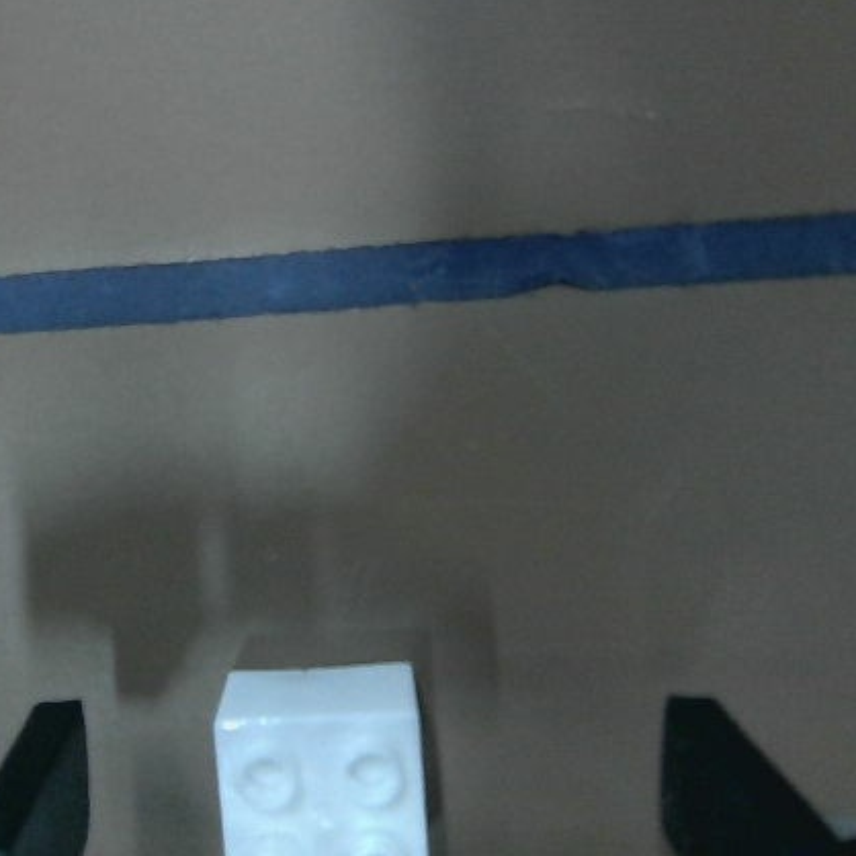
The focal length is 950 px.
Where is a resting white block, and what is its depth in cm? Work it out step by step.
Position in the image: (316, 744)
Edge pixels: (217, 770), (421, 758)
Size in the image = sqrt((421 - 217)^2 + (770 - 758)^2) = 204 px
True size ≈ 3.2 cm
Depth = focal length * true size / size in the image = 950 * 3.2 / 204 = 14.9 cm
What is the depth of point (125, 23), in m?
0.165
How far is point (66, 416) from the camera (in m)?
0.171
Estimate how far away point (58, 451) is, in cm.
17.1
